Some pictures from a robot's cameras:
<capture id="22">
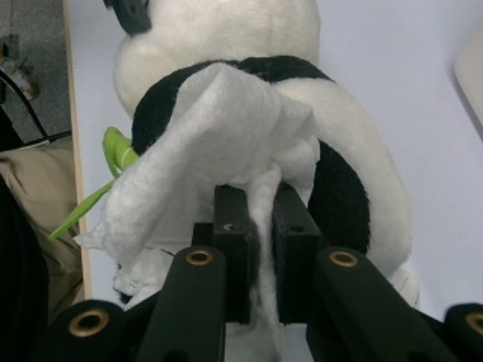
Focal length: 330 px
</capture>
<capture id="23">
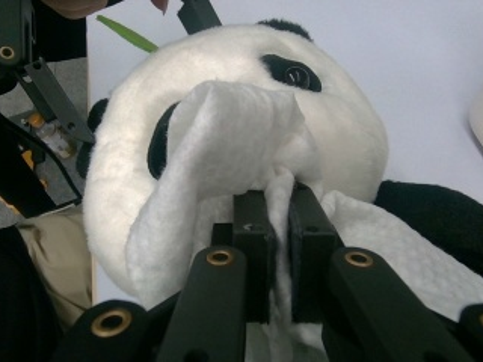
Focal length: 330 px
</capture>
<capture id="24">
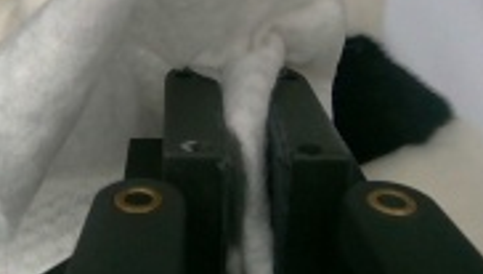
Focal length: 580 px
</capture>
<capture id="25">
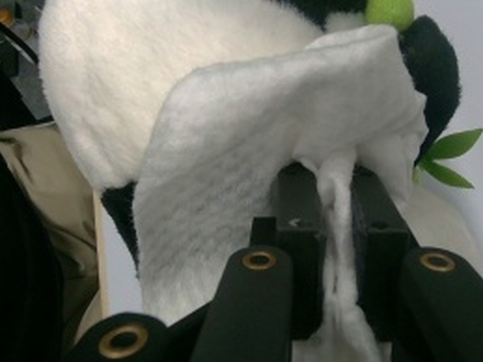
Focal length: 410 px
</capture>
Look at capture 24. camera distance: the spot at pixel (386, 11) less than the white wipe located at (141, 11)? no
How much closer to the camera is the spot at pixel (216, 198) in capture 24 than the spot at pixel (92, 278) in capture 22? 15.1 cm
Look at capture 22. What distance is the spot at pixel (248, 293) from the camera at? 8.0 cm
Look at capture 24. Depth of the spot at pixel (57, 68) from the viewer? 8.0 cm
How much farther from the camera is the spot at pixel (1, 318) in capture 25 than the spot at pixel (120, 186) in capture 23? 18.4 cm
